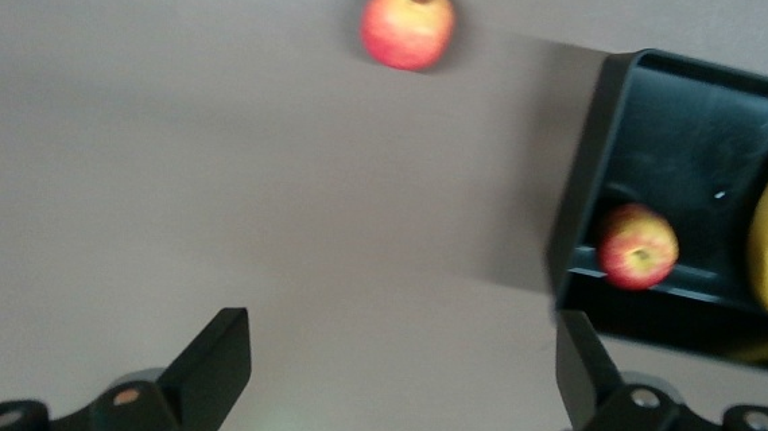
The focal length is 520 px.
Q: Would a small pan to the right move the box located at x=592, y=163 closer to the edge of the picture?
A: no
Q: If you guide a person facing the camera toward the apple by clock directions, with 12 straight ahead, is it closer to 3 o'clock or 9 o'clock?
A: 9 o'clock
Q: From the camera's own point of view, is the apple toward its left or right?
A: right
